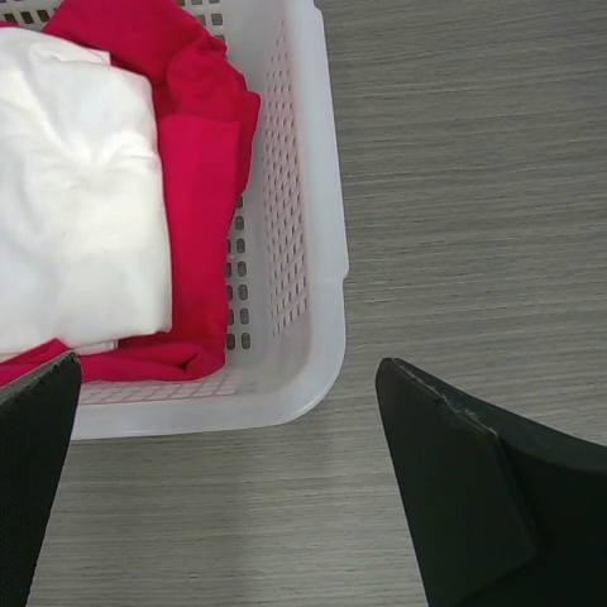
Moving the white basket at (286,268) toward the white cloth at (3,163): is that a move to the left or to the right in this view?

left

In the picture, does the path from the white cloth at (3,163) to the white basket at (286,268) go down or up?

down

